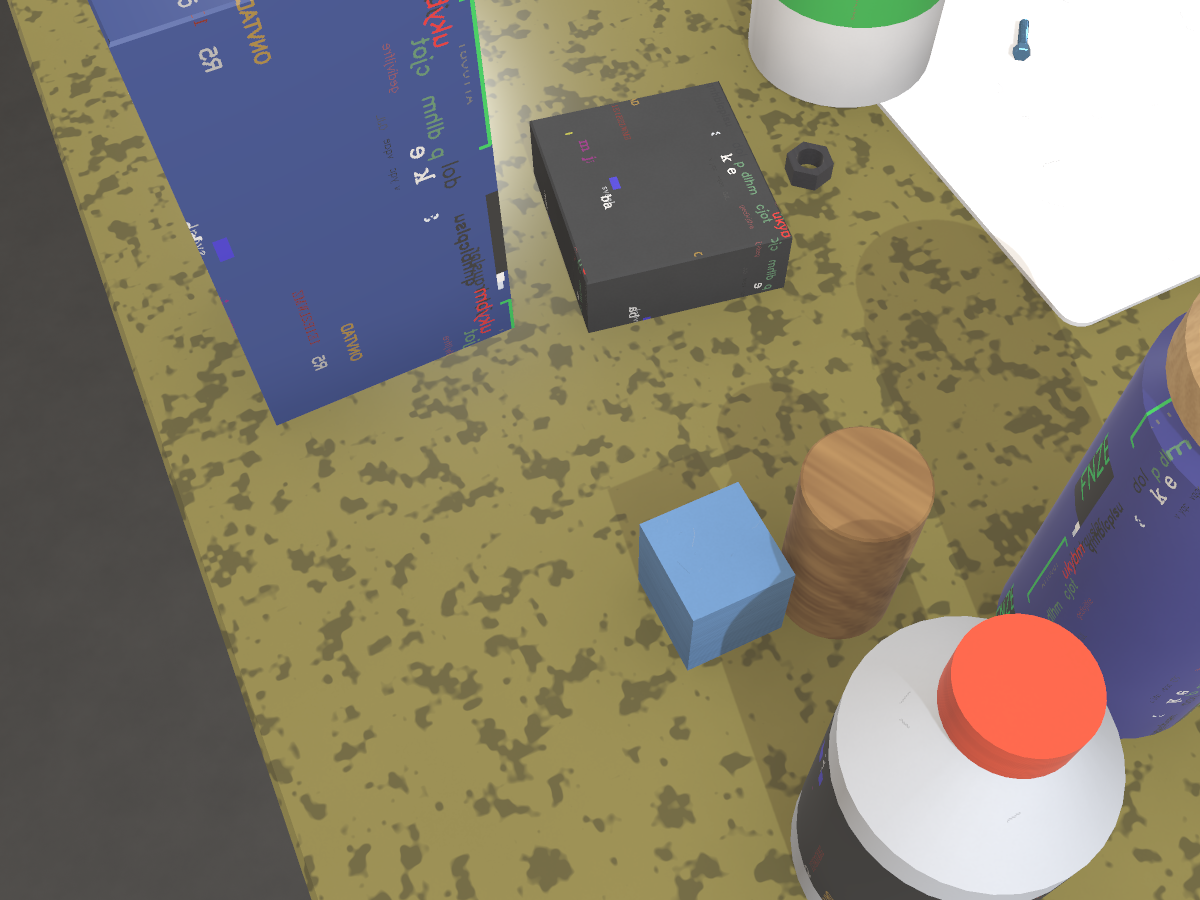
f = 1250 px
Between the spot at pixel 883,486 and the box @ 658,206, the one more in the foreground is the spot at pixel 883,486.
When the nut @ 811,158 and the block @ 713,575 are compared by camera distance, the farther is the nut.
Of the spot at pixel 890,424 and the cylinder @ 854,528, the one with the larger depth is the spot at pixel 890,424.
